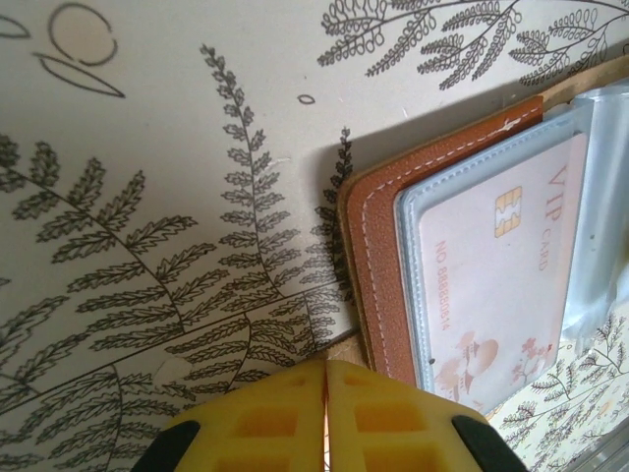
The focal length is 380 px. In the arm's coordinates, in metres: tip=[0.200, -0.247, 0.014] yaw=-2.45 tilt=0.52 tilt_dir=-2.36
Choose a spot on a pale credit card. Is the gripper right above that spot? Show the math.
Pale credit card: pixel (496, 270)
Going straight down, the gripper lands at: (321, 371)
Error right in the image ≈ 0.046 m
Error up in the image ≈ 0.021 m
Image right, in the arm's axes = (cos(yaw), sin(yaw)) = (cos(-2.45), sin(-2.45)) = (-0.770, -0.638)
Image up, in the arm's axes = (-sin(yaw), cos(yaw)) = (0.638, -0.770)
Move = error right * image right + error up * image up = 0.046 * (-0.770, -0.638) + 0.021 * (0.638, -0.770) = (-0.022, -0.046) m
Goal = tip + move = (0.200, -0.247) + (-0.022, -0.046) = (0.178, -0.293) m
Length of the move = sqrt((-0.022)^2 + (-0.046)^2) = 0.051 m
Lined up (within 0.02 m)? 0.051 >= 0.02, so no
